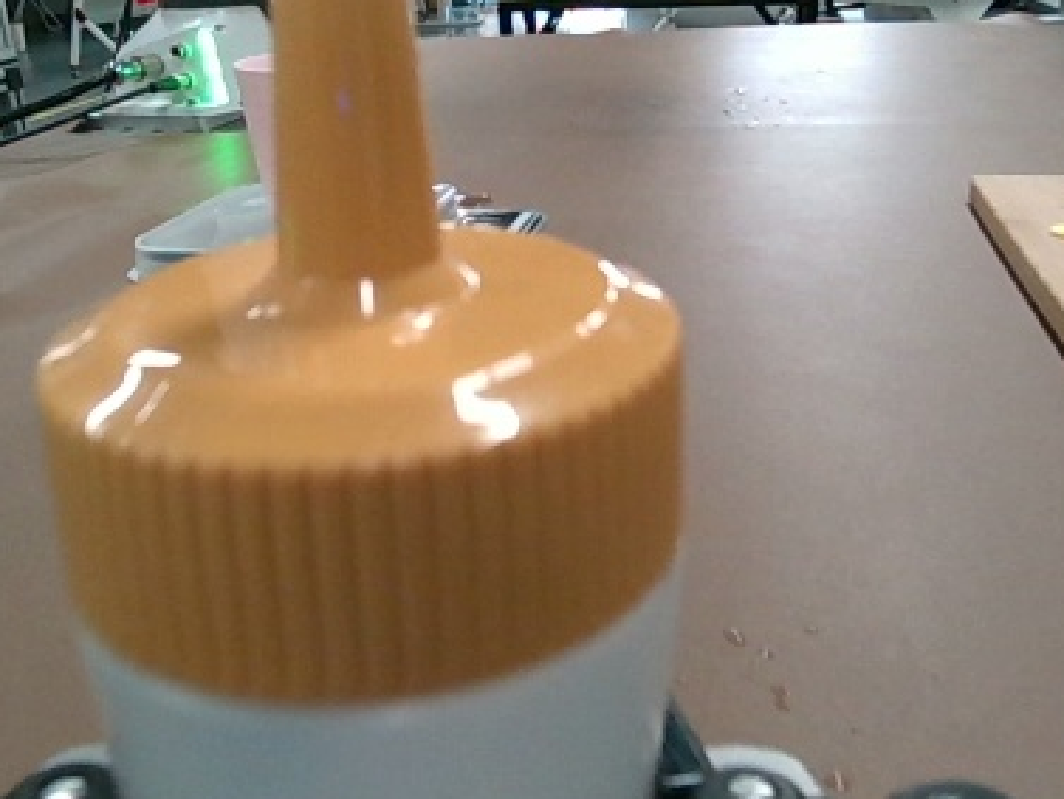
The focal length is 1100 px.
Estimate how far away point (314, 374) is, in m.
0.08
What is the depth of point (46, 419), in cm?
8.4
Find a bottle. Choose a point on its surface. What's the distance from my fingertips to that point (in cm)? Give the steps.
Where the fingertips would meet: pixel (454, 690), depth ≈ 16.4 cm
Bottle: pixel (365, 450), depth ≈ 7.5 cm
Forward = object depth − fingertip depth = 7.5 − 16.4 = -8.9 cm
Right of the fingertips ≈ 0.0 cm
Down from the fingertips ≈ -4.9 cm
Total distance = √(forward² + right² + down²) = √((-8.9)² + 0.0² + (-4.9)²) = 10.2 cm
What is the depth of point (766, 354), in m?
0.48
